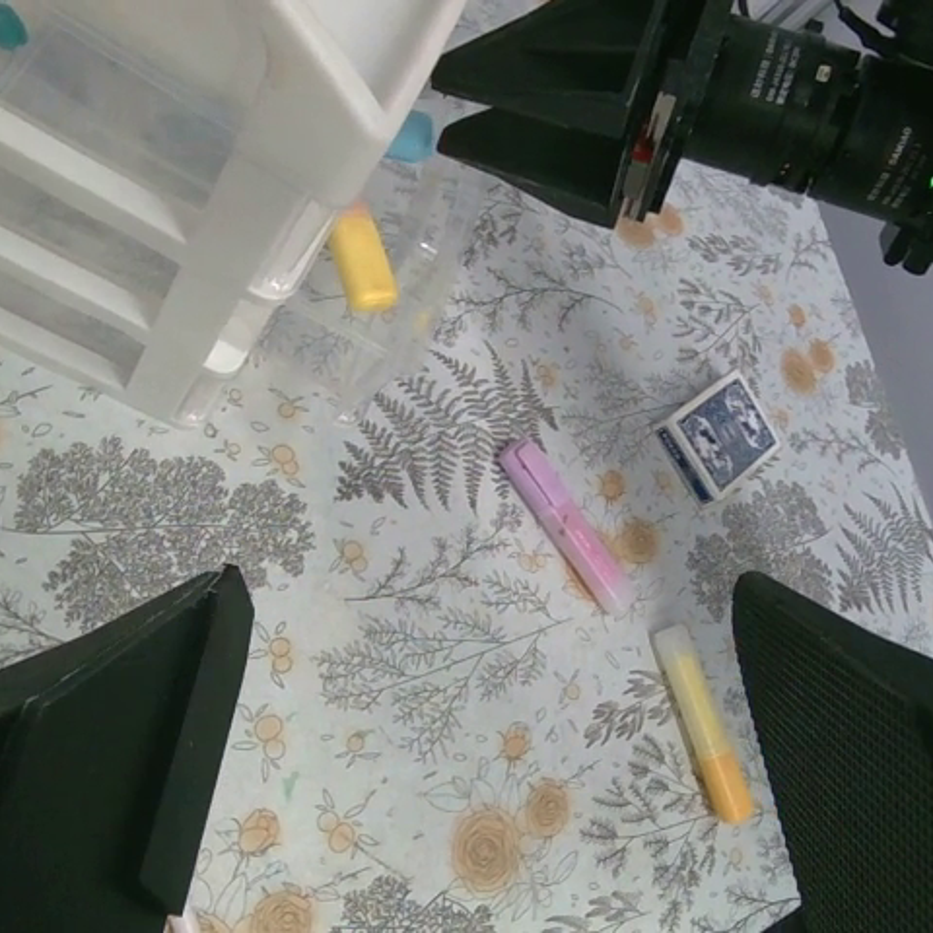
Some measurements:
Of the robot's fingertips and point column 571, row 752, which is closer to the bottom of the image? Point column 571, row 752
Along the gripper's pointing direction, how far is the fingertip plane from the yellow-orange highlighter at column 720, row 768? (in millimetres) Approximately 102 millimetres
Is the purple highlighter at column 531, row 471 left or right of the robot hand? Right
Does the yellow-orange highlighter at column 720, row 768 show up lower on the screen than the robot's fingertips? Yes
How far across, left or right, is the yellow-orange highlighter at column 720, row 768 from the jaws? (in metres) Right: 0.133 metres
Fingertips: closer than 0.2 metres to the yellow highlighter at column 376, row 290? No
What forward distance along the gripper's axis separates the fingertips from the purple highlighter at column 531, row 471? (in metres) Approximately 0.230 metres
